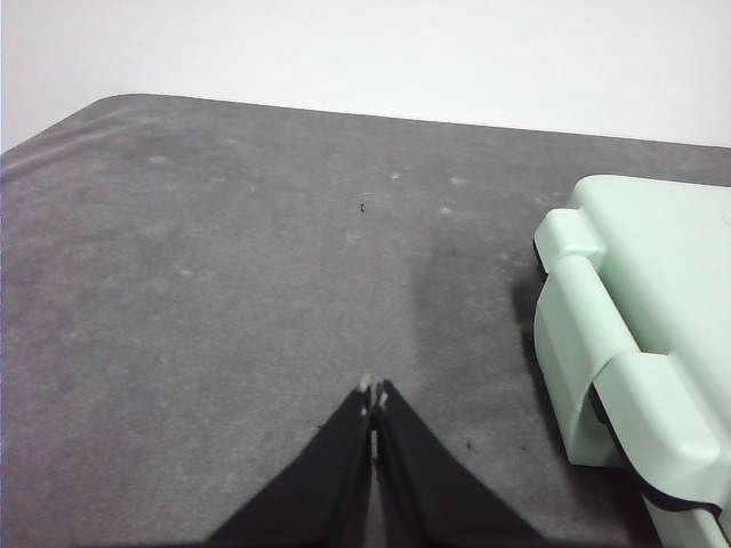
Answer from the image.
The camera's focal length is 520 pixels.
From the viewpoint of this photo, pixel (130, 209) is 43 centimeters away.
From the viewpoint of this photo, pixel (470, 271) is 39 centimeters away.
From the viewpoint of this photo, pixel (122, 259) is 37 centimeters away.
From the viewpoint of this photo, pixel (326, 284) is 36 centimeters away.
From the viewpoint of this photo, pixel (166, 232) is 41 centimeters away.
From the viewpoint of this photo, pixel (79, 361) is 29 centimeters away.
